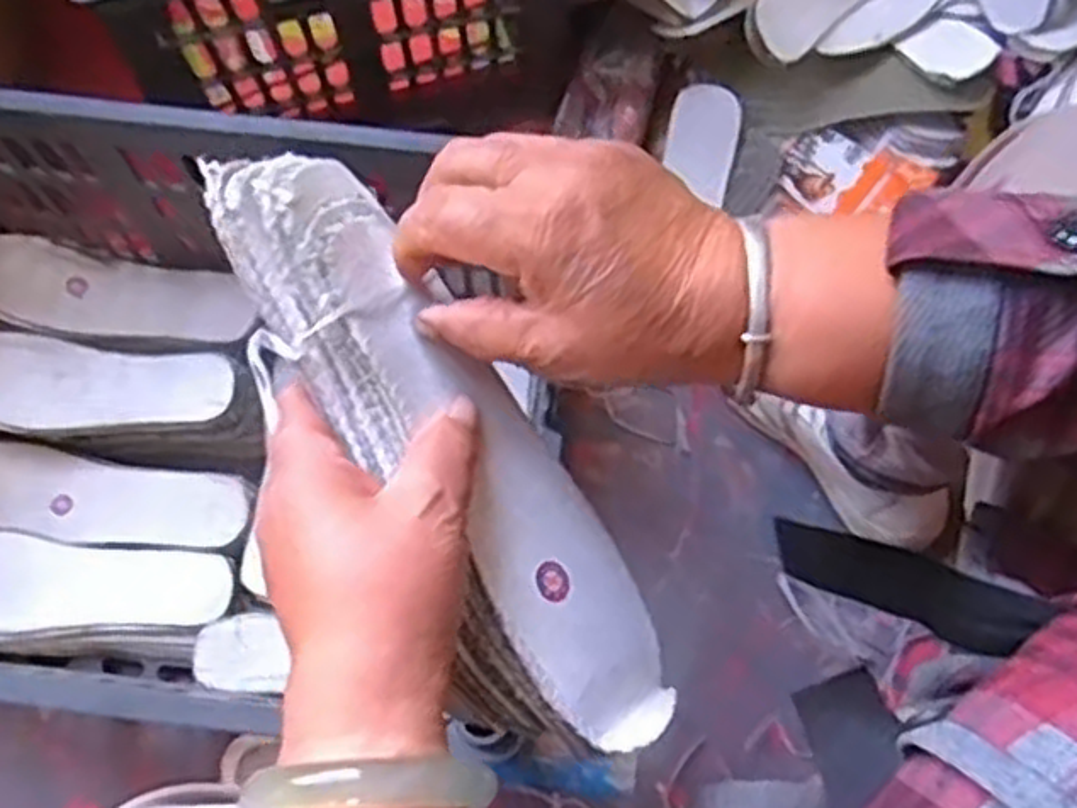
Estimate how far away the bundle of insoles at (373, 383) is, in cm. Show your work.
Endpoints: (294, 153), (599, 752)
Real span ≈ 23.9 cm
Span in the image = √((599 − 294)² + (752 − 153)²) = 672 px
Focal length ≈ 1070 px
Depth = focal length × real span ÷ span in the image = 1070 × 23.9 ÷ 672 = 38.1 cm
